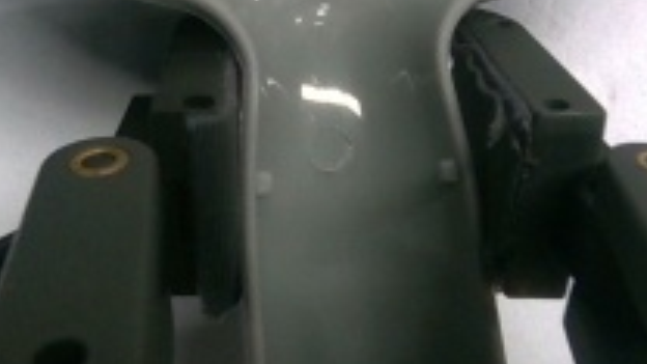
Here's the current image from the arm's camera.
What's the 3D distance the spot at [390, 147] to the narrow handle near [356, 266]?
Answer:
1.8 cm
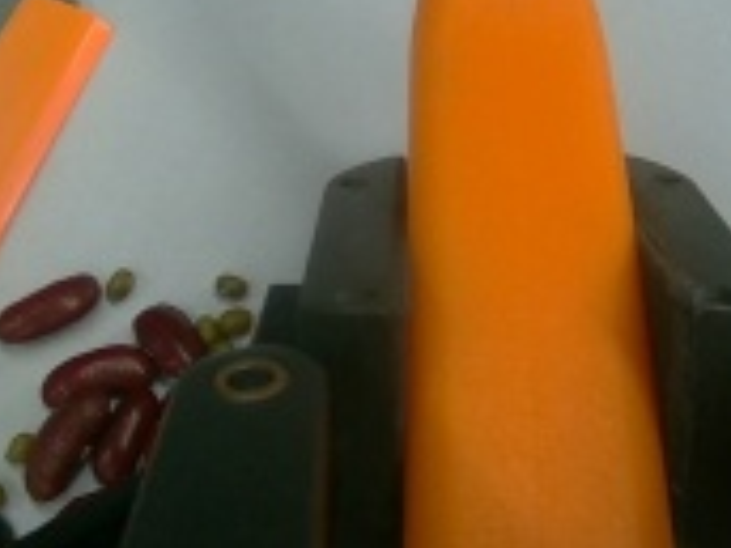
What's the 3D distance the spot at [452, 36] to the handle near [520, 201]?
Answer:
2.5 cm
